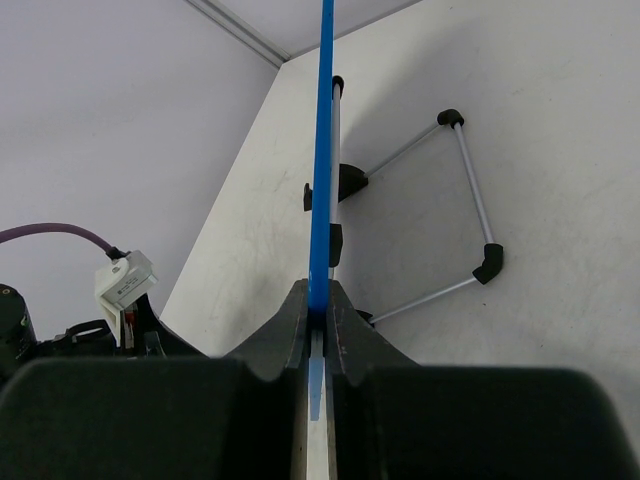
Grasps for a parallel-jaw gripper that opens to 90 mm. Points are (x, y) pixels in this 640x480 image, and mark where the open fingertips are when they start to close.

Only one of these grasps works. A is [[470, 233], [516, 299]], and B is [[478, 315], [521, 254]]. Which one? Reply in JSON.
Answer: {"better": "A", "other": "slips"}

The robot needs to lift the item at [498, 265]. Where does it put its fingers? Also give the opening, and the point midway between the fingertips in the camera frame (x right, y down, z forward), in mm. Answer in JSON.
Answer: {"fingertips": [[469, 313], [516, 217]], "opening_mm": 66, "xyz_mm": [107, 12, 242]}

